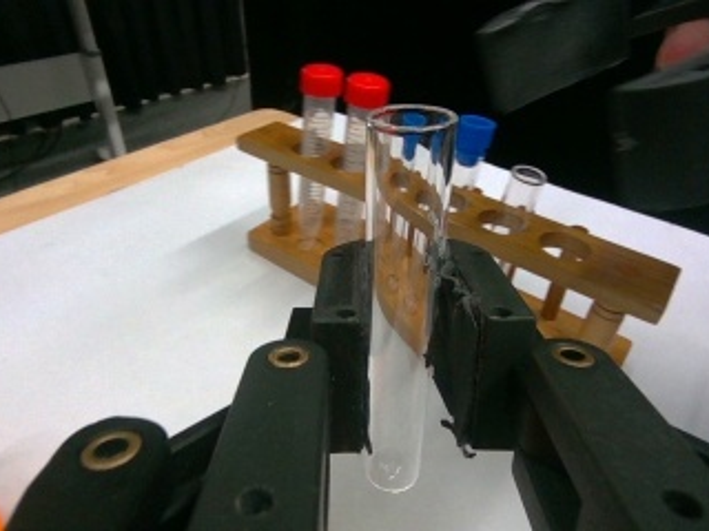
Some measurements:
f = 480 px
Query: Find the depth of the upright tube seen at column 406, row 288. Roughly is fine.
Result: Somewhere near 8 cm.
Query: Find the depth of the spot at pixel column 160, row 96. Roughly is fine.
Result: Somewhere near 219 cm.
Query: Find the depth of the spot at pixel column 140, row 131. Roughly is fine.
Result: Somewhere near 196 cm.
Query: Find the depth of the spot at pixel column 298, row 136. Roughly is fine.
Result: Somewhere near 30 cm.
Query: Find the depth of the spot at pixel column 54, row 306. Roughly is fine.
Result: Somewhere near 29 cm.
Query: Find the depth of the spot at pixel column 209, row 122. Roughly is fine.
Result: Somewhere near 204 cm.
